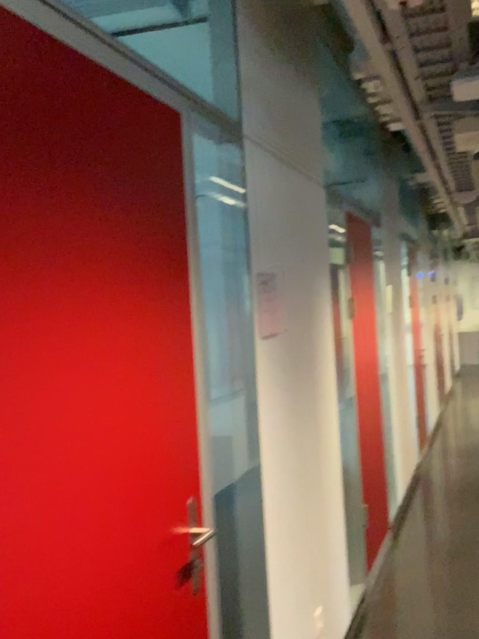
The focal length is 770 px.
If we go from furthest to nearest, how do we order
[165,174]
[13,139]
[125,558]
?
1. [165,174]
2. [125,558]
3. [13,139]

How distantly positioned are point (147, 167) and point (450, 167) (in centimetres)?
264

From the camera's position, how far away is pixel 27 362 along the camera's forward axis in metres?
1.27

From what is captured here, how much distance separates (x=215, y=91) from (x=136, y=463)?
1.36 metres

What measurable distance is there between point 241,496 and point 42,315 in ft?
4.09

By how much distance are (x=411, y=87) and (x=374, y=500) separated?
2.77 meters

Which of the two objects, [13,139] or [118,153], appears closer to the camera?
[13,139]

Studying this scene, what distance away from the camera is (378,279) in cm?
483

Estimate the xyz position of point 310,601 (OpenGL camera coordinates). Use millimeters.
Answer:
(275, -1101, -3037)

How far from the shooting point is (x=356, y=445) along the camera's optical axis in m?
4.38

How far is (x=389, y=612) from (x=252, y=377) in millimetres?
2084

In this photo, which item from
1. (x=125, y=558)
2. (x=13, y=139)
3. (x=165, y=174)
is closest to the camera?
(x=13, y=139)

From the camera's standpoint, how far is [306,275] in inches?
127

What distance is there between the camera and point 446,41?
2178mm

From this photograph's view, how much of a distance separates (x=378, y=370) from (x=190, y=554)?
9.87 ft

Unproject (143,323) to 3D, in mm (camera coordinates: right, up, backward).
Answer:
(-211, -8, -1703)

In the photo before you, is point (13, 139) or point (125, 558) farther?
point (125, 558)

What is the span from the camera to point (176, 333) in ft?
6.08

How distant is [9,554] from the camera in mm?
1207

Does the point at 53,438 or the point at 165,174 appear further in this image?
the point at 165,174

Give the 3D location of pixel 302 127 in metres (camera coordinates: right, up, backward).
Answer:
(0.27, 0.82, -3.28)

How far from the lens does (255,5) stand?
270cm

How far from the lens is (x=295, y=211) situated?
311 cm
